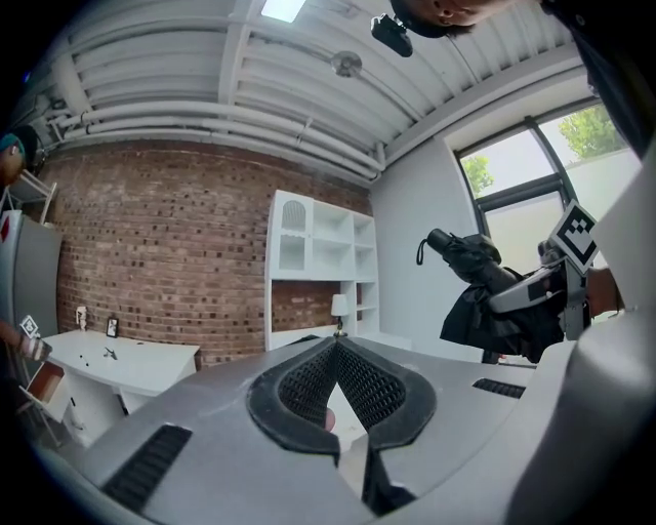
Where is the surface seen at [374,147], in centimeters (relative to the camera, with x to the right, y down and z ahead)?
(53.1, -144.5, 167.7)

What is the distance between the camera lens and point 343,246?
143.0cm

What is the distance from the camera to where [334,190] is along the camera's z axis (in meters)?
1.747

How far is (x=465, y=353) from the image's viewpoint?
93.8cm

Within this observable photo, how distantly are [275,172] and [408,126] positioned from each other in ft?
5.219

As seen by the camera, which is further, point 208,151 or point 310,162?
point 310,162

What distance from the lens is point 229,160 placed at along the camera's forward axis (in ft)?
3.797

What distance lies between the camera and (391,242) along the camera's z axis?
172.4 centimetres

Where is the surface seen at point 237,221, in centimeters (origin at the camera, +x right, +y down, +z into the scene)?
(-80.0, -32.6, 116.3)

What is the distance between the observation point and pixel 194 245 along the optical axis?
964mm

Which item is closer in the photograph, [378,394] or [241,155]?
[378,394]

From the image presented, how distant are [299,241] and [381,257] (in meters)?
1.101

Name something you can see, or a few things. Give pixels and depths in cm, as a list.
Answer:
- black umbrella (473, 256): 19.1 cm

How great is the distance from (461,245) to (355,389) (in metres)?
0.261

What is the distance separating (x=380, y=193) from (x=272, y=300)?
178.2cm

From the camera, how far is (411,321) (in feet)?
4.665

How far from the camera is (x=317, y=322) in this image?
140.7cm

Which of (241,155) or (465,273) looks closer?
(465,273)
